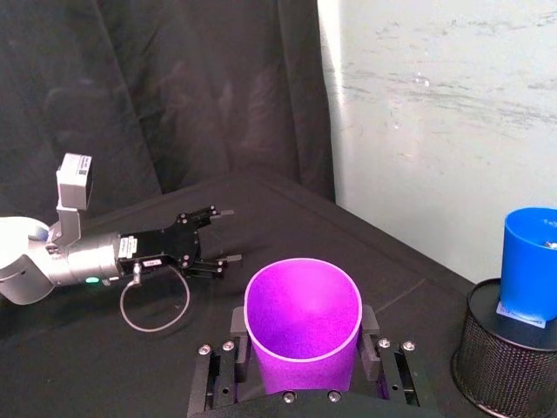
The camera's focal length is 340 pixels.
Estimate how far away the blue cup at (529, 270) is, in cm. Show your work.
Real size ≈ 9.4 cm
Edge pixels: (529, 207), (529, 318)
Size in pixels = 318 - 207 = 111 px
Distance = focal length * real size / size in pixels = 340 * 9.4 / 111 = 28.8 cm
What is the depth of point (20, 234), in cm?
39.4
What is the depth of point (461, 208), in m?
0.757
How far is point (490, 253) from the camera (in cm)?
73.1
